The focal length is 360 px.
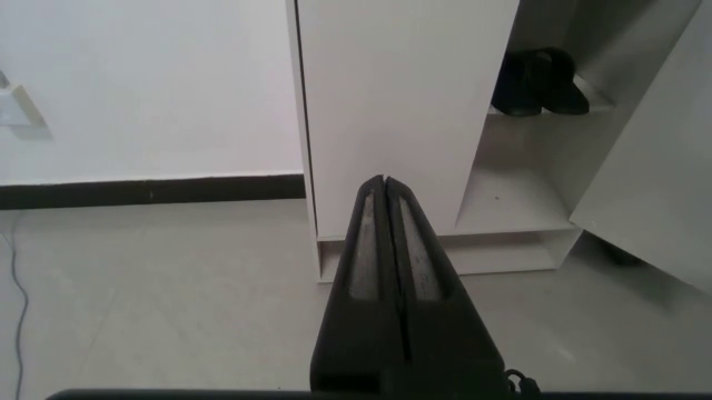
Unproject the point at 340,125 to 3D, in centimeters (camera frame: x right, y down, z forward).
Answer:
(-1.8, -10.4, 47.7)

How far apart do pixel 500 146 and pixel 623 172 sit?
29.4 centimetres

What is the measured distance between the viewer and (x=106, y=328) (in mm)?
670

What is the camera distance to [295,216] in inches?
34.06

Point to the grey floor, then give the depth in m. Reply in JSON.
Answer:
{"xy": [167, 289], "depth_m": 0.728}

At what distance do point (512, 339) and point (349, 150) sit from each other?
476mm

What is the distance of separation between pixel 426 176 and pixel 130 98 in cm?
59.2

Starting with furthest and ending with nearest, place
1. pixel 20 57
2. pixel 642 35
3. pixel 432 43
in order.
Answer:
pixel 20 57 → pixel 642 35 → pixel 432 43

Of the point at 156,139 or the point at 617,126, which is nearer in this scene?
the point at 617,126

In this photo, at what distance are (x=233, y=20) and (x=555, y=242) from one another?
2.461ft

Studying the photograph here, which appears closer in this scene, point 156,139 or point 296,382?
point 296,382

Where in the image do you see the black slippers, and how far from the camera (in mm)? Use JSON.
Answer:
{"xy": [540, 83], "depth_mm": 595}

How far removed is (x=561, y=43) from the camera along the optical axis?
2.294 feet

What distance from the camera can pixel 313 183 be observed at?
21.18 inches

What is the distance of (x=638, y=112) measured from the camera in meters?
0.514

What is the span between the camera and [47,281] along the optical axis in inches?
29.18

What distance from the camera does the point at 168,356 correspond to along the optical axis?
2.085ft

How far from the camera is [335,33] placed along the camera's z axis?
0.398m

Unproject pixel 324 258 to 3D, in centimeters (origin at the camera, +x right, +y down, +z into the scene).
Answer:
(-6.1, 10.9, 74.7)
